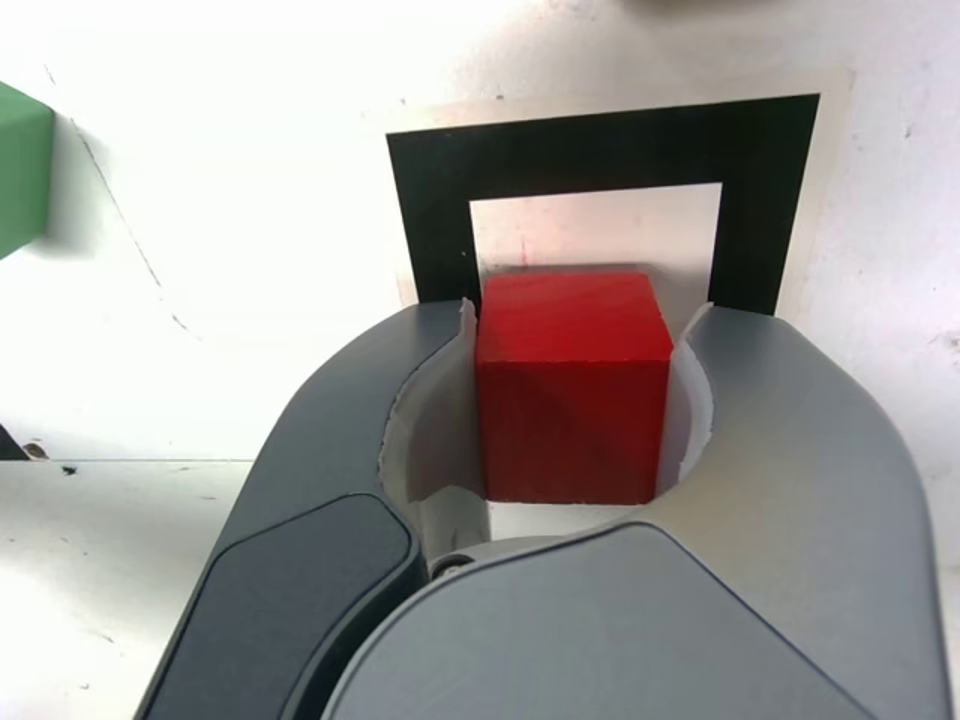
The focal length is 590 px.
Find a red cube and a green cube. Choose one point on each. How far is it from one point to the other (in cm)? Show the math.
Red cube: pixel (572, 360), depth ≈ 11.6 cm
Green cube: pixel (24, 119), depth ≈ 13.8 cm
Gap across the image ≈ 13.9 cm
Depth gap = 13.8 - 11.6 = 2.2 cm
Total distance = √(gap across the image² + depth gap²) = √(13.9² + 2.2²) = 14.1 cm
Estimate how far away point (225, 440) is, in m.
0.21
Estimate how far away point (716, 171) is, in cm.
13.8
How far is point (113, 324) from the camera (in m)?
0.18
